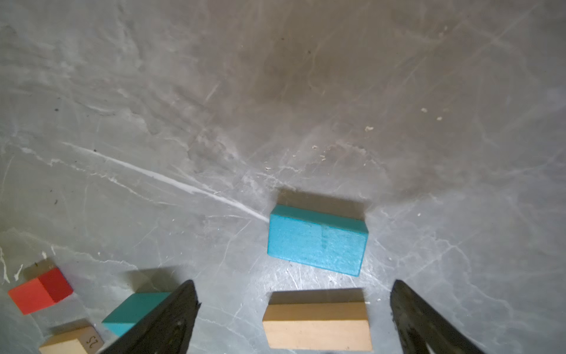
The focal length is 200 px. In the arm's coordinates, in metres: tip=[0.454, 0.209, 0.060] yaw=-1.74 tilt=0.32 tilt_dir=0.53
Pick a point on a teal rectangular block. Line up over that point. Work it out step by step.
Teal rectangular block: pixel (313, 239)
Where the gripper would land: (296, 250)
Error right in the image ≈ 0.011 m
Error up in the image ≈ 0.008 m
Image right, in the arm's axes = (cos(yaw), sin(yaw)) = (cos(-1.74), sin(-1.74)) = (-0.168, -0.986)
Image up, in the arm's axes = (-sin(yaw), cos(yaw)) = (0.986, -0.168)
Move = error right × image right + error up × image up = 0.011 × (-0.168, -0.986) + 0.008 × (0.986, -0.168) = (0.006, -0.012) m
Goal = tip + move = (0.454, 0.209) + (0.006, -0.012) = (0.460, 0.197) m
Distance to move = √(0.006² + (-0.012)²) = 0.013 m
Lined up before moving (within 0.02 m)? 0.013 < 0.02, so yes
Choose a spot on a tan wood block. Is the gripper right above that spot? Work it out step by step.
Tan wood block: pixel (299, 326)
Where the gripper would land: (296, 250)
Error right in the image ≈ 0.003 m
Error up in the image ≈ -0.058 m
Image right, in the arm's axes = (cos(yaw), sin(yaw)) = (cos(-1.74), sin(-1.74)) = (-0.168, -0.986)
Image up, in the arm's axes = (-sin(yaw), cos(yaw)) = (0.986, -0.168)
Move = error right × image right + error up × image up = 0.003 × (-0.168, -0.986) + (-0.058) × (0.986, -0.168) = (-0.058, 0.007) m
Goal = tip + move = (0.454, 0.209) + (-0.058, 0.007) = (0.396, 0.216) m
Distance to move = √((-0.058)² + 0.007²) = 0.058 m
Lined up (within 0.02 m)? 0.058 ≥ 0.02, so no
